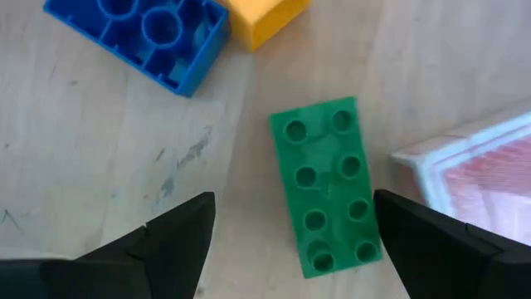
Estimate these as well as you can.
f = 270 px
- If a divider were set up midway between the yellow block at 260,17 and the small blue block at 167,34, which compartment would the small blue block at 167,34 end up in, from the camera's view: right or left? Answer in JSON.
- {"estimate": "left"}
- In the camera image, which way should you move to go from the green block at 316,129 toward the small blue block at 167,34, left or right? Answer in JSON.
- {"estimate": "left"}
- Treating the image as a 2D array with row 0 at the bottom, is the green block at 316,129 in a higher-numbered row than the small blue block at 167,34? Answer in JSON.
- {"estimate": "no"}
